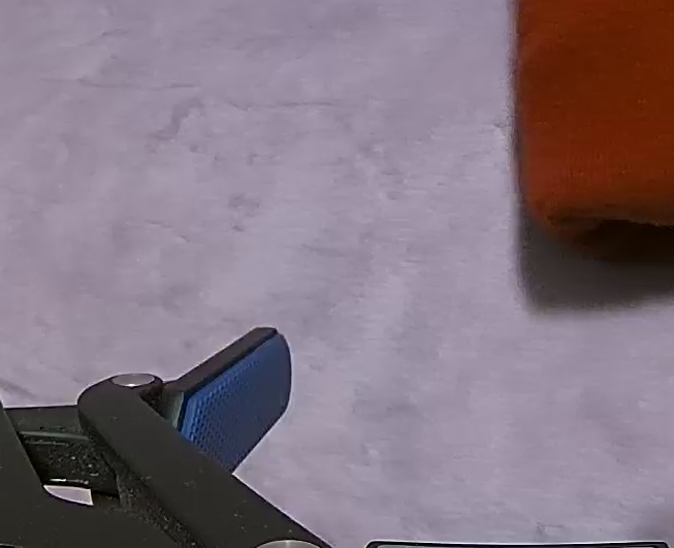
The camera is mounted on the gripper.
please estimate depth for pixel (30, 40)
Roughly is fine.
Approx. 14 in.
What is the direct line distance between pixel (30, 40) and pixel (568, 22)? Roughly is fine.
Approx. 11 in.
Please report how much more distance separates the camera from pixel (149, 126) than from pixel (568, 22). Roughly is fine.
Approx. 4 in.
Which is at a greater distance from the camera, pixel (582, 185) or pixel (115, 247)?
Pixel (115, 247).
